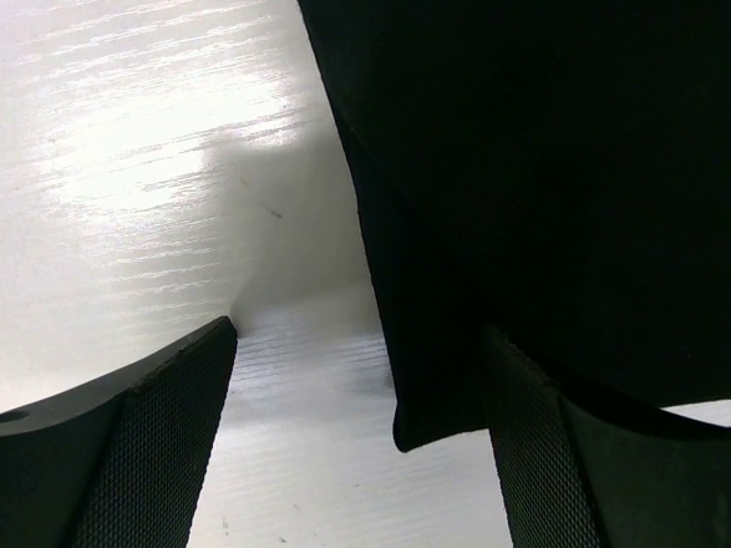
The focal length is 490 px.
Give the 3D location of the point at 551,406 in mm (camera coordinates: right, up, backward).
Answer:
(33, -23, -85)

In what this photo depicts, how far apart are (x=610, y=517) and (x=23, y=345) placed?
165 mm

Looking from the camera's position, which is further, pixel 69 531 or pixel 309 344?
pixel 309 344

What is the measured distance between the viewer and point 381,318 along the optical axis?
15.0 cm

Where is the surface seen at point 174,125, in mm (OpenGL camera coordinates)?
(-51, 40, -132)

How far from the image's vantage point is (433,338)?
0.500 feet

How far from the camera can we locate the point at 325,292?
0.151 m

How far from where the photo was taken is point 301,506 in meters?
0.181

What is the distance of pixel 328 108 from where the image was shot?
13.2cm

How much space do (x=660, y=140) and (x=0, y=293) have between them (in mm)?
197

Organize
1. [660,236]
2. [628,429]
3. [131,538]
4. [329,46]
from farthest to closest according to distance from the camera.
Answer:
[660,236] → [329,46] → [131,538] → [628,429]

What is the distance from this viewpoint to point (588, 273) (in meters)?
0.147

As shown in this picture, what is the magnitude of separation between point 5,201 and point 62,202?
0.61 inches

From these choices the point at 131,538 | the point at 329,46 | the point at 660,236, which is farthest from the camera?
the point at 660,236

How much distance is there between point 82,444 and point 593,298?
137 mm

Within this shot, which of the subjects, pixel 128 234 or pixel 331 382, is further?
pixel 331 382

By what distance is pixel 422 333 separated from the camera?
0.497 ft

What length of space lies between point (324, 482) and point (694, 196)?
0.153m

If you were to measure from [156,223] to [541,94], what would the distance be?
0.370 feet

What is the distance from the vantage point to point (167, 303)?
15.0 centimetres

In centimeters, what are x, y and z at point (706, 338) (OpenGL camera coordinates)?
(11.2, -2.1, -15.7)

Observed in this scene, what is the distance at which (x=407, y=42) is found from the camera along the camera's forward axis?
0.400 ft

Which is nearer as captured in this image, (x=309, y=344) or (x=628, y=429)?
(x=628, y=429)
